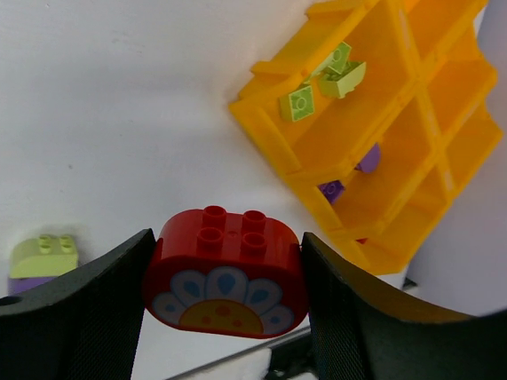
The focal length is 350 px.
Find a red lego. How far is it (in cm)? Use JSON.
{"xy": [223, 273], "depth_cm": 11.7}
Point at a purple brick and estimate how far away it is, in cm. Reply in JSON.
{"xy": [332, 189], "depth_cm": 44.8}
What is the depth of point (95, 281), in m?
0.089
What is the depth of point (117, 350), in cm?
10.3
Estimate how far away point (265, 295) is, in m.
0.121
